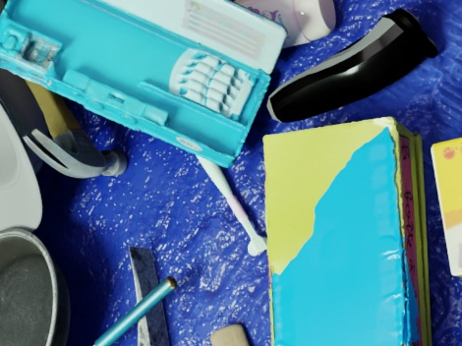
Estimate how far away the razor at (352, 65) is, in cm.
77.7
